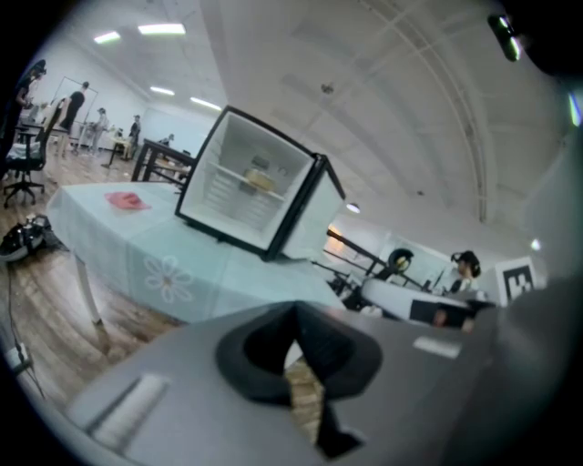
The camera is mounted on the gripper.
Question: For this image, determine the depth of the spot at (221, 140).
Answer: Around 0.449 m.

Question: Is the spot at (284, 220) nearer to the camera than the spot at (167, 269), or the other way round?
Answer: The spot at (167, 269) is nearer.

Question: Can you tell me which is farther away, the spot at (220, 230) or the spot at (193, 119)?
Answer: I'd go with the spot at (193, 119).

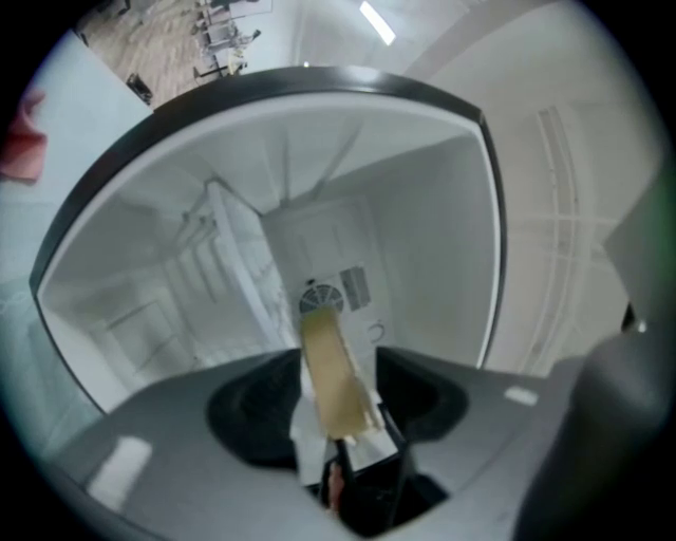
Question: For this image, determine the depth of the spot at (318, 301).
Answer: Around 0.272 m.

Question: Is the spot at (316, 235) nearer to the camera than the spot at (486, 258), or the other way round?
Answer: The spot at (486, 258) is nearer.

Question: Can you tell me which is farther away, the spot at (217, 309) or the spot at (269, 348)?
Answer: I'd go with the spot at (269, 348).

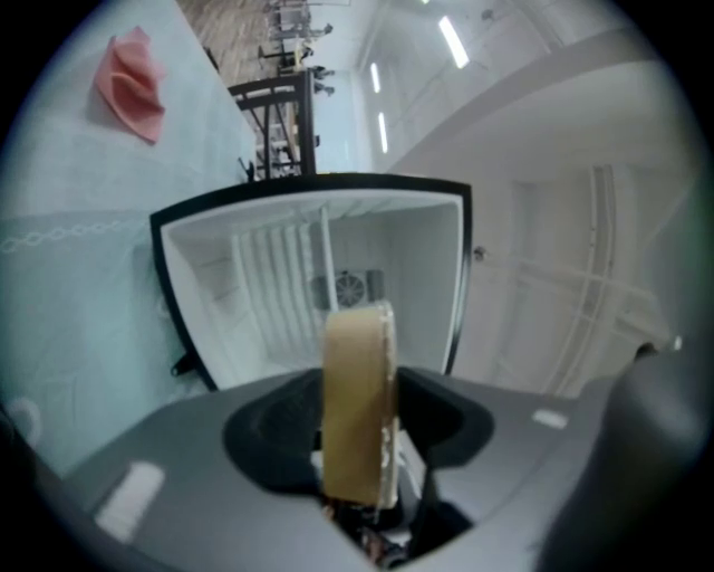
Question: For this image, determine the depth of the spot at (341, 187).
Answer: Around 0.171 m.

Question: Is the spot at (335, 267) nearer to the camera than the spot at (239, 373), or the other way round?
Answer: The spot at (239, 373) is nearer.

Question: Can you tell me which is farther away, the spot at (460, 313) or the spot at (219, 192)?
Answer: I'd go with the spot at (460, 313).

